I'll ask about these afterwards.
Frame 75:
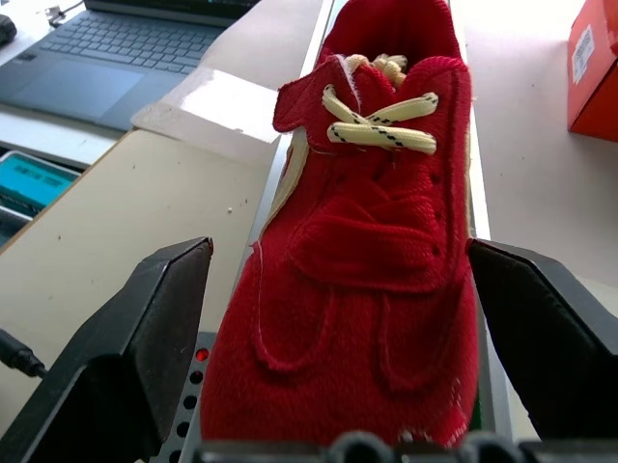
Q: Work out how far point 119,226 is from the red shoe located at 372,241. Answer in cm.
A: approx. 19.3 centimetres
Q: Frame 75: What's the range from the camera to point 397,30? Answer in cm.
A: approx. 14.0 centimetres
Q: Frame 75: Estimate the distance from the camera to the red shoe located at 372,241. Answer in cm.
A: approx. 9.3 centimetres
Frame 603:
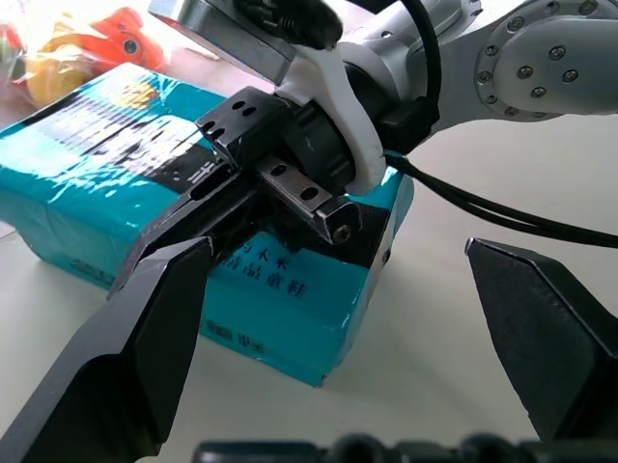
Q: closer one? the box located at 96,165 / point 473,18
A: point 473,18
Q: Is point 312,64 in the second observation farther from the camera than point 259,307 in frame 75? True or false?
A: true
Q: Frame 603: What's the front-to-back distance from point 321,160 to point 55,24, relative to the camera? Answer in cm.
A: approx. 19.6 centimetres
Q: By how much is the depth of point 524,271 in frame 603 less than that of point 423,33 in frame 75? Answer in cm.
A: 5.3 centimetres
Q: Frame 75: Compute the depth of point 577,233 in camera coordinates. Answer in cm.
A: approx. 22.9 centimetres
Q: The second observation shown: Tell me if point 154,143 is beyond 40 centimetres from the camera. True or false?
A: false
